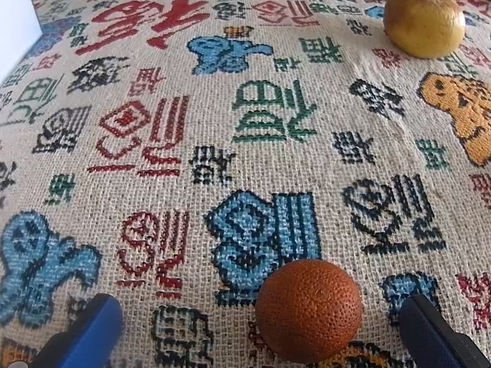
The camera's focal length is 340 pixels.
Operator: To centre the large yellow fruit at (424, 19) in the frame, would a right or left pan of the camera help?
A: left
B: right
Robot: B
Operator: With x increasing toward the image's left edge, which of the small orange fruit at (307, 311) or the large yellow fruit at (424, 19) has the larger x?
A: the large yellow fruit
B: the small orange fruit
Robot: B
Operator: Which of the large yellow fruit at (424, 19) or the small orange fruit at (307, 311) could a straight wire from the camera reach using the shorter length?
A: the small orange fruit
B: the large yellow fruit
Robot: A
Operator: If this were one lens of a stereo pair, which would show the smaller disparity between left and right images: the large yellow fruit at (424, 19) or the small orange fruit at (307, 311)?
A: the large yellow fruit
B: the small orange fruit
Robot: A
